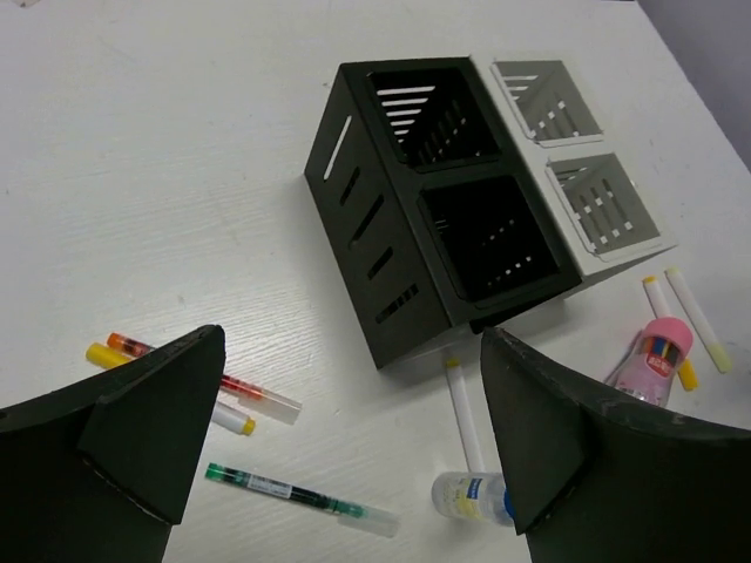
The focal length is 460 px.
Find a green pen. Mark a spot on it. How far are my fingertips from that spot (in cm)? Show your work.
Where the fingertips would meet: pixel (350, 337), depth: about 14.9 cm
Green pen: pixel (360, 516), depth: about 32.8 cm
Ahead = object depth - fingertip depth = 32.8 - 14.9 = 17.9 cm
Right of the fingertips: about 0.1 cm
Down from the fingertips: about 14.9 cm
Distance = sqrt(ahead^2 + right^2 + down^2) = sqrt(17.9^2 + 0.1^2 + 14.9^2) = 23.3 cm
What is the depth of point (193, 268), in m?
0.354
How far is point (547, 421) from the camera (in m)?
0.093
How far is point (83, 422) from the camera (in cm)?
7.7
